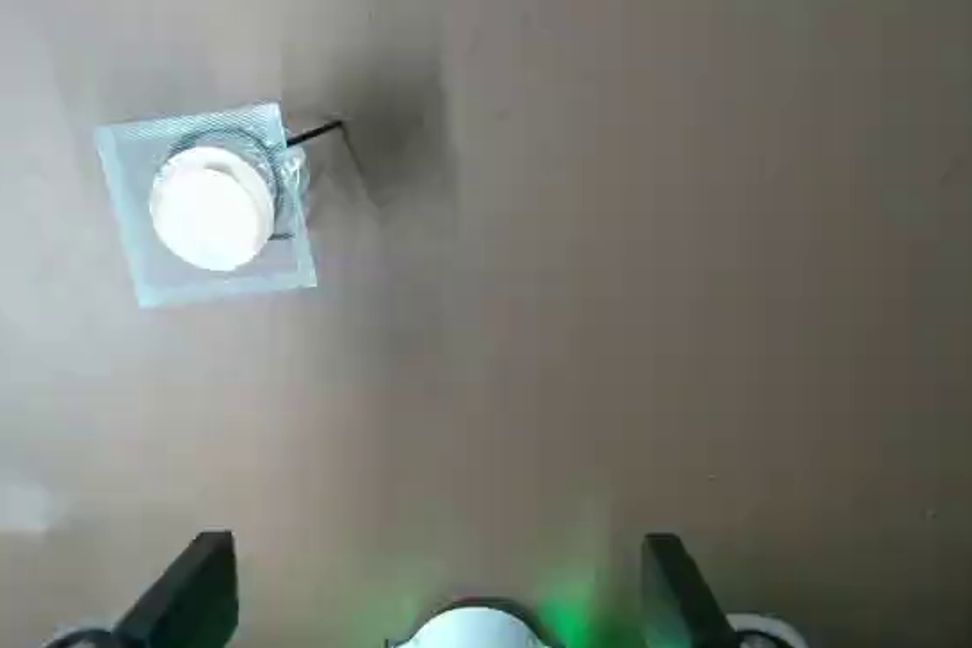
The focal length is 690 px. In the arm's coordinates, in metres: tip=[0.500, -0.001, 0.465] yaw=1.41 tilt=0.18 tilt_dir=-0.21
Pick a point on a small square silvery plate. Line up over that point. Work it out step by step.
Small square silvery plate: pixel (134, 150)
Where the gripper would land: (479, 207)
Error right in the picture ~ -0.228 m
Error up in the picture ~ 0.061 m
Picture right, in the arm's axes = (cos(yaw), sin(yaw)) = (cos(1.41), sin(1.41)) = (0.160, 0.987)
Picture up, in the arm's axes = (-sin(yaw), cos(yaw)) = (-0.987, 0.160)
Move = error right * picture right + error up * picture up = -0.228 * (0.160, 0.987) + 0.061 * (-0.987, 0.160) = (-0.097, -0.215) m
Goal = tip + move = (0.500, -0.001) + (-0.097, -0.215) = (0.403, -0.216) m
Length of the move = sqrt((-0.097)**2 + (-0.215)**2) = 0.236 m
Lined up before the move (within 0.02 m)? 0.236 >= 0.02, so no
